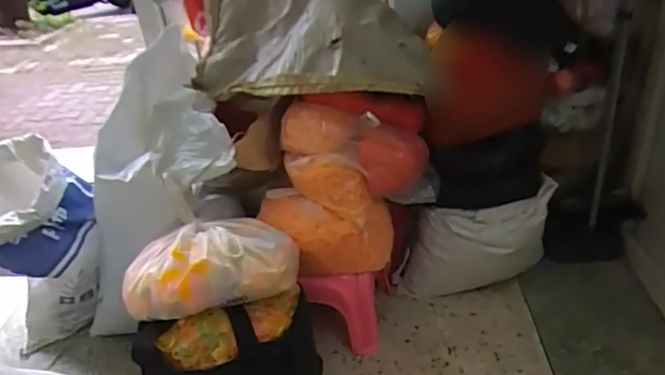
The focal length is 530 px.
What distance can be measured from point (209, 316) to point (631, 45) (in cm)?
128.4

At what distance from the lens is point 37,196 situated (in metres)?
1.365

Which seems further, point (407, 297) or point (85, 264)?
point (407, 297)

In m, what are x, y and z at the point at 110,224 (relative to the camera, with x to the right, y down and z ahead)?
(-0.643, 0.107, 1.545)

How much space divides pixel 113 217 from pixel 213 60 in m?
0.554

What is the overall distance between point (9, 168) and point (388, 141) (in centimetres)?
101.9

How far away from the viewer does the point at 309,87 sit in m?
1.340

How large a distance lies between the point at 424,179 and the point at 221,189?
22.48 inches

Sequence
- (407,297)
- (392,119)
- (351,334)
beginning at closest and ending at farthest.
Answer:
(392,119) → (351,334) → (407,297)

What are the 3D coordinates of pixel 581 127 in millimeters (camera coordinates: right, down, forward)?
(761, -182, 1626)

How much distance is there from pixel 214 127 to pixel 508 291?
3.231 feet

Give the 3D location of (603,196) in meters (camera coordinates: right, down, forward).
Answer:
(0.835, 0.029, 1.642)

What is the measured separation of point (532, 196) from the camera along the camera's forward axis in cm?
156.2

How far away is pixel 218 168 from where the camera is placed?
4.236 ft

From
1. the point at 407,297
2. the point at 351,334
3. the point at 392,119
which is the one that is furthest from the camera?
the point at 407,297

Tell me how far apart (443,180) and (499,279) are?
38.7cm

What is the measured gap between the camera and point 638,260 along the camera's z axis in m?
1.563

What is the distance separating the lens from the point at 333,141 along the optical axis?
1.388 metres

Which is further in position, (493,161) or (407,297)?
(407,297)

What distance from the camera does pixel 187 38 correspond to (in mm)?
1930

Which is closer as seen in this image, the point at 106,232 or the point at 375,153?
the point at 375,153

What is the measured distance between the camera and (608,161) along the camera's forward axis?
1.610 m

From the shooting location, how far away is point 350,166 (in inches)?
53.51
